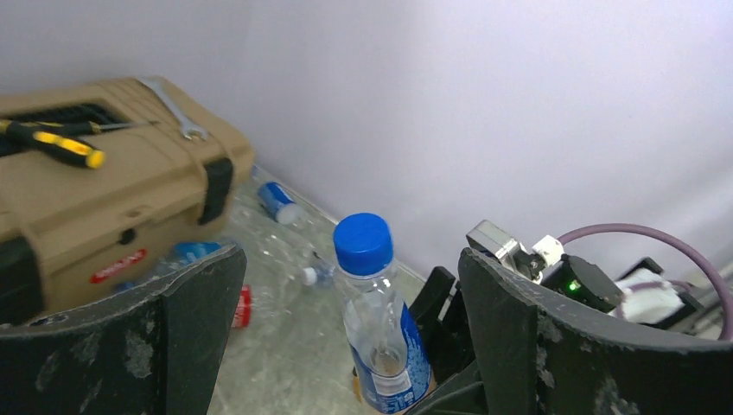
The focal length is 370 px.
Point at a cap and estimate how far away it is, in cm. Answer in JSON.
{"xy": [362, 238], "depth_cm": 18.6}
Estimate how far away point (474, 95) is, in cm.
66.4
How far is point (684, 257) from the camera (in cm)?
65.2
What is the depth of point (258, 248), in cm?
70.4
